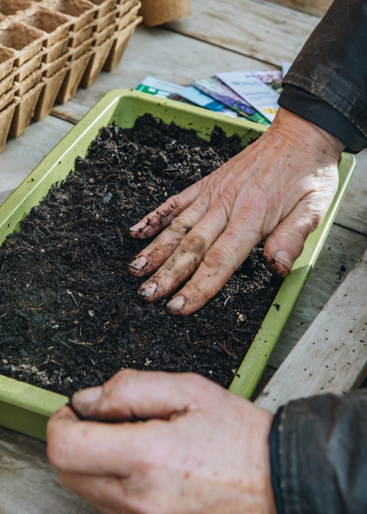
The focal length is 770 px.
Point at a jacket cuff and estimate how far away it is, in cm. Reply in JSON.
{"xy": [322, 116], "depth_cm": 77.2}
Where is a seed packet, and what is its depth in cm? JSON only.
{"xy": [229, 98], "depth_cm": 99.8}
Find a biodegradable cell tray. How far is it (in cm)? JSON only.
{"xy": [25, 110], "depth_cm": 87.3}
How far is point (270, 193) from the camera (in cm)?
74.7
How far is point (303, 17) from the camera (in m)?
1.226
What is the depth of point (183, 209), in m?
0.785
